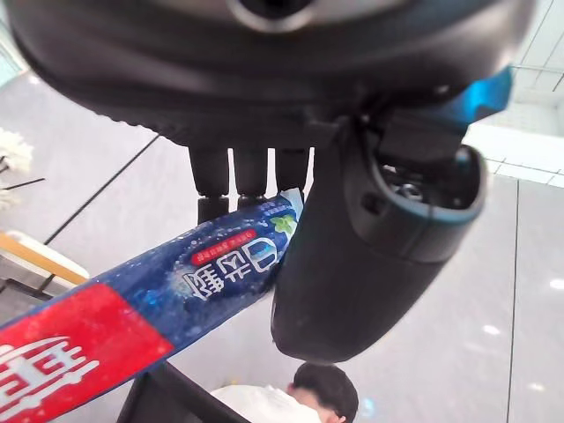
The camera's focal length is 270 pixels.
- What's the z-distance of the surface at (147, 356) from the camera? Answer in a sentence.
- It's about 82 mm away.
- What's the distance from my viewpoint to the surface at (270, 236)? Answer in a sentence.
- Its depth is about 102 mm.
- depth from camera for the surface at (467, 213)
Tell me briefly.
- Around 51 mm.
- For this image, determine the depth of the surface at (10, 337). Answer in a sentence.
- It's roughly 72 mm from the lens.
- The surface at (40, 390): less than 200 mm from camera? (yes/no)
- Yes
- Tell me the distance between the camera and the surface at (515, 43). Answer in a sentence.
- Its depth is about 42 mm.
